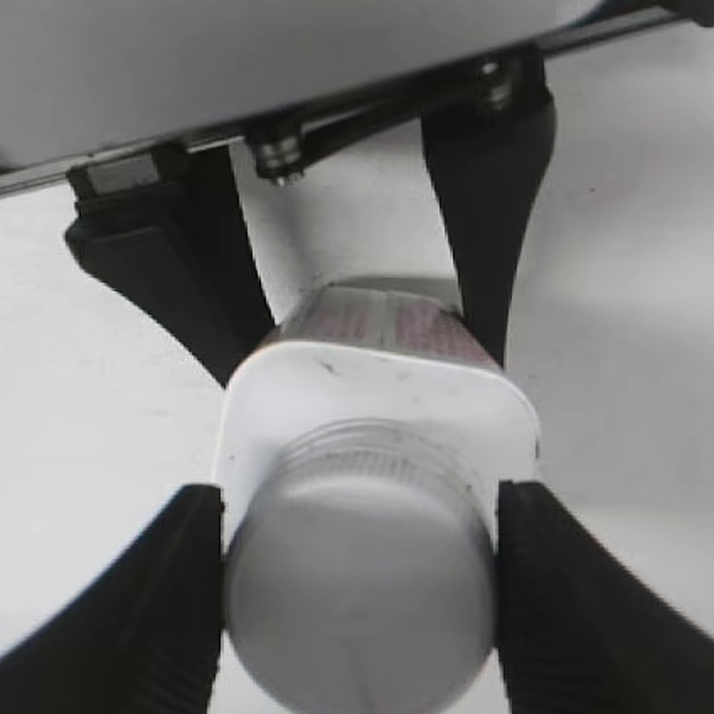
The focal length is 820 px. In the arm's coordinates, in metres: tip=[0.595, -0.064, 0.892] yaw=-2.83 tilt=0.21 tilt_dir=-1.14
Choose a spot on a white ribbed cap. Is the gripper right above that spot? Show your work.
White ribbed cap: pixel (354, 576)
Spot straight below the gripper: (362, 546)
Gap right in the picture: about -0.001 m
Gap up in the picture: about -0.001 m
Picture right, in the arm's axes = (cos(yaw), sin(yaw)) = (cos(-2.83), sin(-2.83)) = (-0.952, -0.307)
Picture up, in the arm's axes = (-sin(yaw), cos(yaw)) = (0.307, -0.952)
Move = gap right * picture right + gap up * picture up = -0.001 * (-0.952, -0.307) + (-0.001) * (0.307, -0.952) = (0.001, 0.001) m
Goal = tip + move = (0.595, -0.064) + (0.001, 0.001) = (0.596, -0.063) m
Distance to move = sqrt(0.001^2 + 0.001^2) = 0.001 m
Lined up (within 0.02 m)? 0.001 < 0.02, so yes
